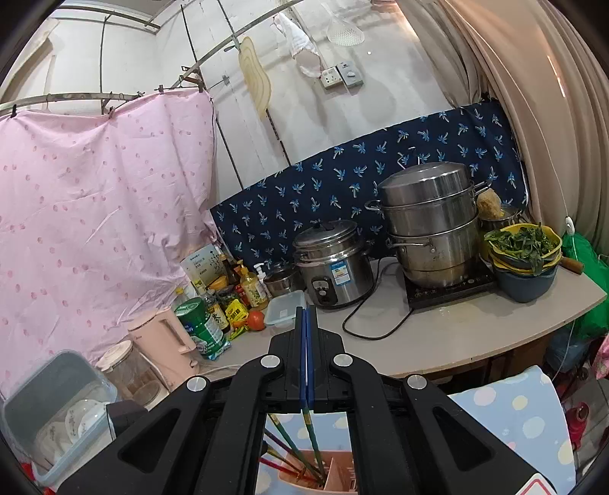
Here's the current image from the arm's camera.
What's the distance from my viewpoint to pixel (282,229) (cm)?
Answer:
About 108.2 cm.
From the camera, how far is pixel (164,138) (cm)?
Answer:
Around 82.1 cm.
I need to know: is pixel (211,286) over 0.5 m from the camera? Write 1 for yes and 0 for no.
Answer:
1
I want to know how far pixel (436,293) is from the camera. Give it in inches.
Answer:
Close to 22.8 in.
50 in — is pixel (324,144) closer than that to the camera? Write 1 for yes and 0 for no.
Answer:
1
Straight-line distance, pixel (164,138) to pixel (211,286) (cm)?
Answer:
I get 72.5 cm.
